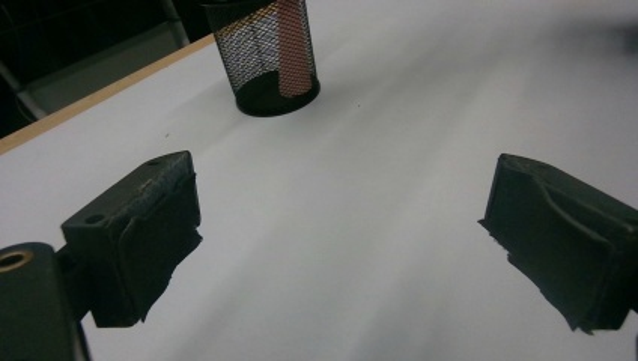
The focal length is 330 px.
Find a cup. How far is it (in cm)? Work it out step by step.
Pixel: (265, 57)
Opposite edges: (223, 61), (311, 46)
Size in pixels = √((311 - 223)² + (61 - 46)²) = 89 px
Physical size ≈ 7.5 cm
Distance from the camera = focal length × physical size / size in pixels = 330 × 7.5 / 89 = 27.8 cm
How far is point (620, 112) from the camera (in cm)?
22.6
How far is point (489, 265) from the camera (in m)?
0.156
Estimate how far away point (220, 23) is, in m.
0.252
